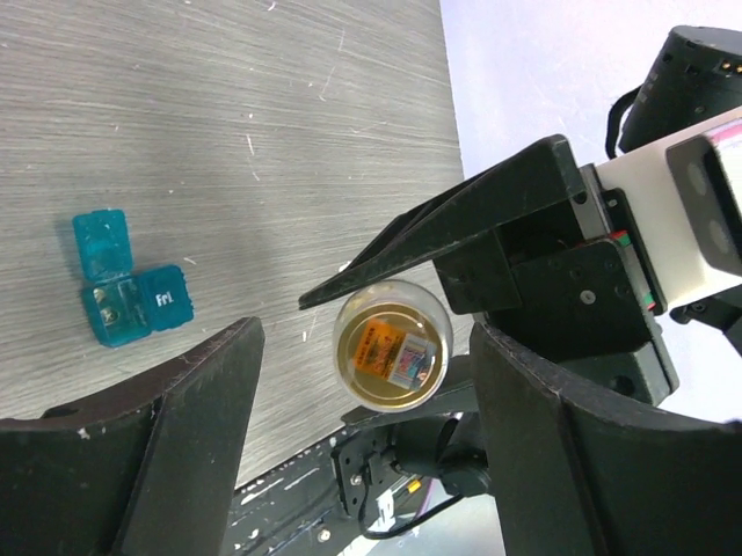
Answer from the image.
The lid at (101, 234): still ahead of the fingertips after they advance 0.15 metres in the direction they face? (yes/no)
no

